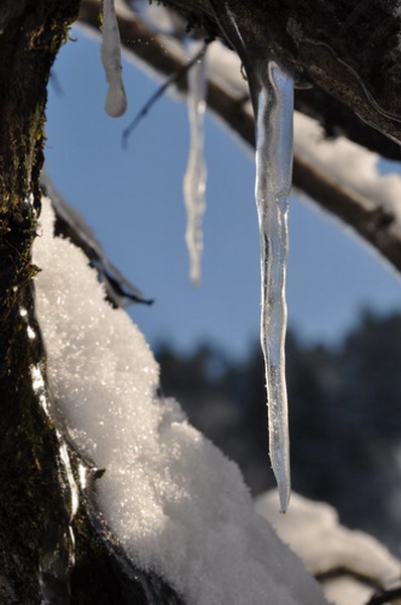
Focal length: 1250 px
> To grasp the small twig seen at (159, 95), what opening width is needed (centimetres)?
0.4 cm
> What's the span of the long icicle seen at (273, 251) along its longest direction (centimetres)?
18.3 cm
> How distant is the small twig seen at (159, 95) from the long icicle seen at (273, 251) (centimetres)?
27.3 cm
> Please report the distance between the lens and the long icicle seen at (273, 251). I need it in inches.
20.3 in
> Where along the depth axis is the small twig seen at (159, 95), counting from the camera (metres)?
0.761 m
